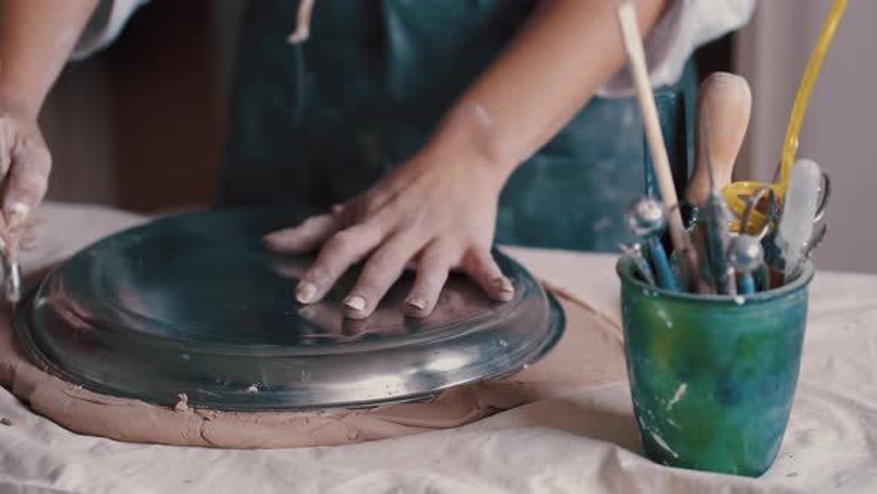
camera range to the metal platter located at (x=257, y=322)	109.2 centimetres.
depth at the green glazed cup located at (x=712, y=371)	92.2 centimetres.
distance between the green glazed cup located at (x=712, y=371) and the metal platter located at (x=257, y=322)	33.4 centimetres.
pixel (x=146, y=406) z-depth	103.5 centimetres.
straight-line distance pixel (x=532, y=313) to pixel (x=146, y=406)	29.1 centimetres.
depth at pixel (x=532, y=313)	114.8 centimetres.
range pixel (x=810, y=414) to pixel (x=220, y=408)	39.3 centimetres.
